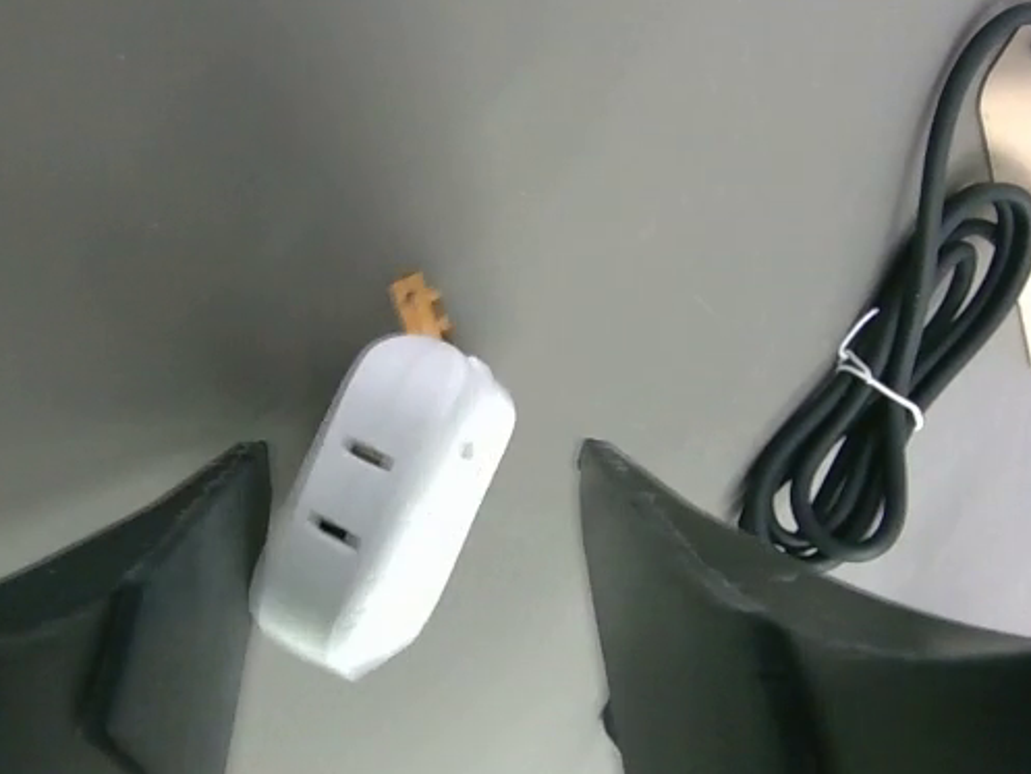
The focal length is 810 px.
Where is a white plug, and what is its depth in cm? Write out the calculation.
Location: (372, 526)
Opposite edges: (310, 661), (457, 349)
Span in pixels = √((457 − 310)² + (661 − 349)²) = 345 px
Real span ≈ 5.6 cm
Distance from the camera = focal length × real span / span in pixels = 810 × 5.6 / 345 = 13.1 cm
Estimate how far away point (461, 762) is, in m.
0.252
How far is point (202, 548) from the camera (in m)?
0.106
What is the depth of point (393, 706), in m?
0.220
